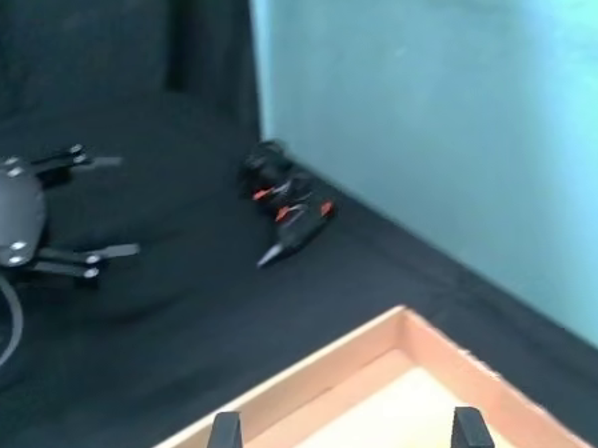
What distance separates point <489, 143> from the camera?
Answer: 742mm.
please estimate depth for point <514, 164>
Answer: 720mm.
Depth-wise, which is further back, point <325, 328> or point <553, 160>?
Answer: Point <553, 160>.
Roughly how far is point <489, 143> from point <325, 328> in the actual scene?
Answer: 456mm.
how far away is point <6, 135> from the camera in this shot
Answer: 656mm.
For this image, is the camera closer to point <457, 104> or not, when compared with point <222, 12>?
Answer: Yep.
Measure point <222, 12> to point <553, 160>, straight line.
Answer: 668mm.
